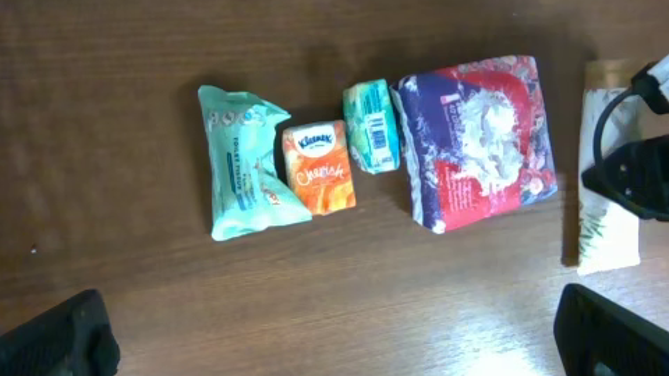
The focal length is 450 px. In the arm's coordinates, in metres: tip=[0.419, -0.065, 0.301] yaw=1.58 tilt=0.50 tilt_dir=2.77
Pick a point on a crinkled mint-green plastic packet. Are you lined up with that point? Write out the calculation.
Crinkled mint-green plastic packet: at (255, 205)
Going straight down, the gripper lands at: (266, 196)
Error right in the image ≈ -0.009 m
Error up in the image ≈ -0.007 m
Image right, in the arm's axes = (cos(yaw), sin(yaw)) = (cos(1.58), sin(1.58)) = (-0.009, 1.000)
Image up, in the arm's axes = (-sin(yaw), cos(yaw)) = (-1.000, -0.009)
Move = error right * image right + error up * image up = -0.009 * (-0.009, 1.000) + (-0.007) * (-1.000, -0.009) = (0.007, -0.009) m
Goal = tip + move = (0.419, -0.065) + (0.007, -0.009) = (0.426, -0.074) m
Length of the move = sqrt(0.007^2 + (-0.009)^2) = 0.011 m
Lined up (within 0.02 m)? 0.011 < 0.02, so yes
